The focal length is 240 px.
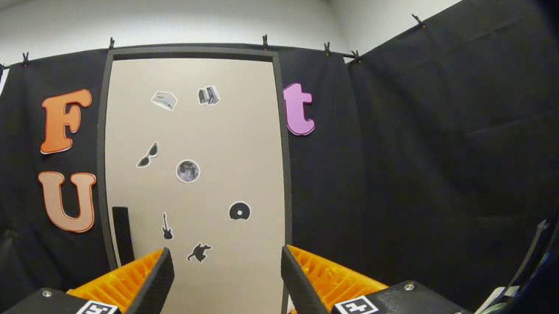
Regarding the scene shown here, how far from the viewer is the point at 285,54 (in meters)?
1.218

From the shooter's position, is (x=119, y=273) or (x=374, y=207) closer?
(x=119, y=273)

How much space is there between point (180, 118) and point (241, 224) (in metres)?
0.252

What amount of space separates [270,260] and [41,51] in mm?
1882

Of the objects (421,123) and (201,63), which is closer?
(201,63)

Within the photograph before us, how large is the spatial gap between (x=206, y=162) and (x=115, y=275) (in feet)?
1.116

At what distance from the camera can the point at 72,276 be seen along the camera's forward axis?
0.649 m

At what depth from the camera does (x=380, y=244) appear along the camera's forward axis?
1073 millimetres

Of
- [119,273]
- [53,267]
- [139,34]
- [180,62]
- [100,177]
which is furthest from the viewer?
[139,34]

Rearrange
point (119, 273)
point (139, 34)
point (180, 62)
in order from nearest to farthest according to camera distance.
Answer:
point (119, 273) → point (180, 62) → point (139, 34)

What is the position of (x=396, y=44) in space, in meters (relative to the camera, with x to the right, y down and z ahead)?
(0.630, -0.620, 0.994)

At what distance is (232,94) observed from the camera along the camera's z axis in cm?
44.9

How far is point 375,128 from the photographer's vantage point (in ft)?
3.818

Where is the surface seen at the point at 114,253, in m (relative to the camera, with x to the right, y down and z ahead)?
(-0.278, 0.205, 0.324)

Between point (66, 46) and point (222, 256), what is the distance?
1705mm

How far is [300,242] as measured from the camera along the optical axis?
1.101 meters

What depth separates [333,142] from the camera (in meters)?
1.194

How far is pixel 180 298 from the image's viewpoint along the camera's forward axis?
0.371 metres

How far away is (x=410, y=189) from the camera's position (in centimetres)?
97.6

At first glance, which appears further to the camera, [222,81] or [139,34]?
[139,34]

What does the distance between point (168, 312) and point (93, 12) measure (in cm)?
200.7

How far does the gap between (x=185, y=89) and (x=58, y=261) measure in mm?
1070

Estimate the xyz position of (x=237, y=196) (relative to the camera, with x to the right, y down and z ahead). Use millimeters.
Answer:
(-74, 84, 434)
